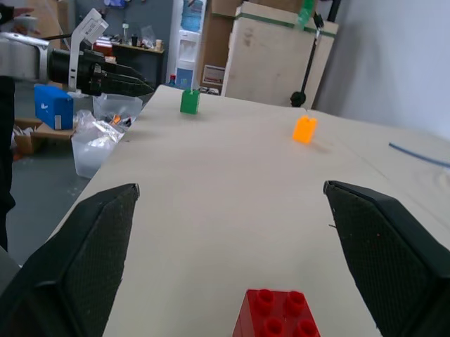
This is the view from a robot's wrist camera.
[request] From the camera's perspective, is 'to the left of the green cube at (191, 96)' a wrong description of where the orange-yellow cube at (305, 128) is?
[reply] yes
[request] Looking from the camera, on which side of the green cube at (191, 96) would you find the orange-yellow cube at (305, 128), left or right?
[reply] right
